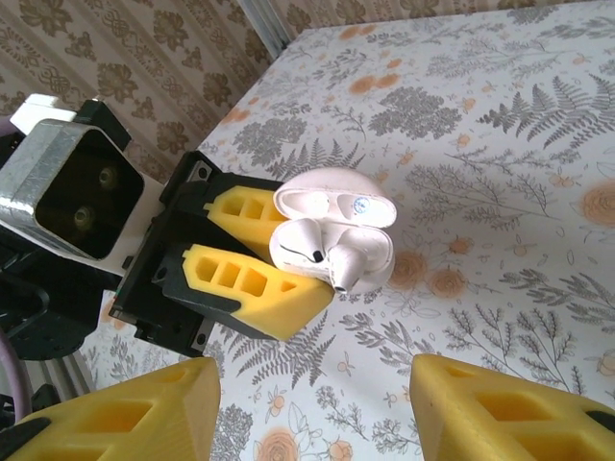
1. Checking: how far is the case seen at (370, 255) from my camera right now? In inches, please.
The case seen at (370, 255) is at a depth of 5.5 in.
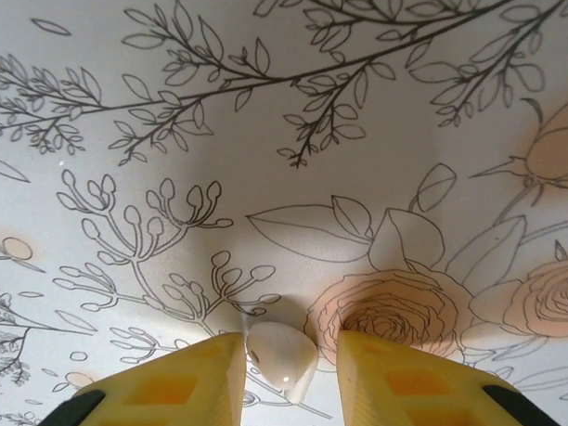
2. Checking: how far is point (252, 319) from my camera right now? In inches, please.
Point (252, 319) is at a depth of 3.6 in.
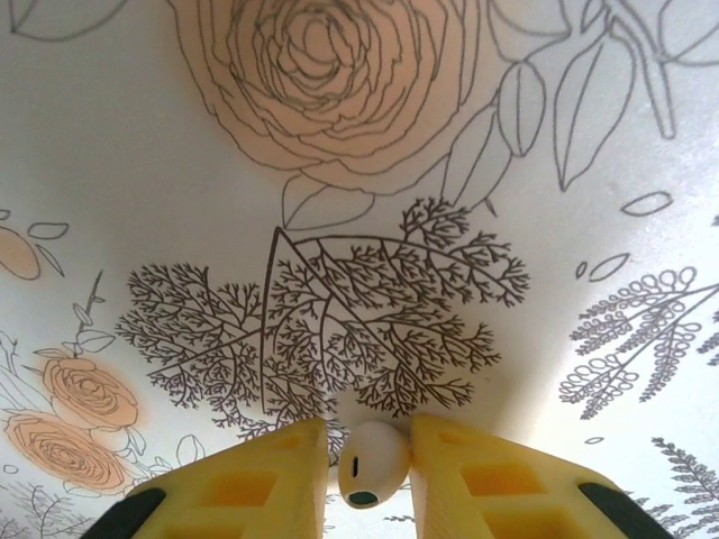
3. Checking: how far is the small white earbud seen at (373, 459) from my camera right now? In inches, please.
The small white earbud seen at (373, 459) is at a depth of 3.3 in.
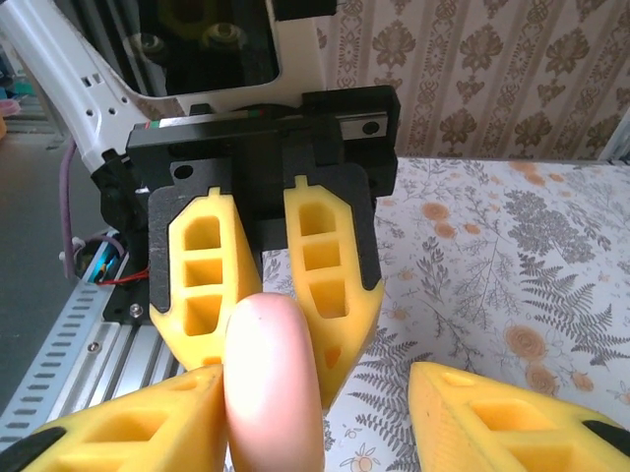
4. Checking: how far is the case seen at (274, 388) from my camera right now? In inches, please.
The case seen at (274, 388) is at a depth of 3.0 in.
